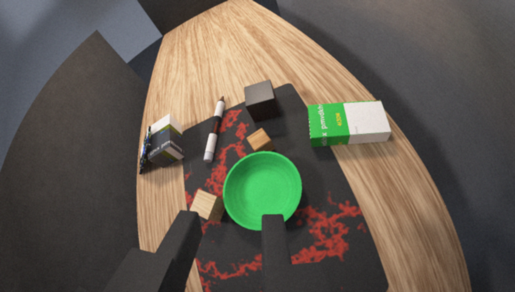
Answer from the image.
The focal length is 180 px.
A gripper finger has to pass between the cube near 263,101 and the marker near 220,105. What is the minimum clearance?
58 millimeters

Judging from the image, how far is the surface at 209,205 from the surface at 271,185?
88 millimeters

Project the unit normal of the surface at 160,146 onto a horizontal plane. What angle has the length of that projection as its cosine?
90 deg

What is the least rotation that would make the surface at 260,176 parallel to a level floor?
1 deg

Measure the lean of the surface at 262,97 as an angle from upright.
89 deg

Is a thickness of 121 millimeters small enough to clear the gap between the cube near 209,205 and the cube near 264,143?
no

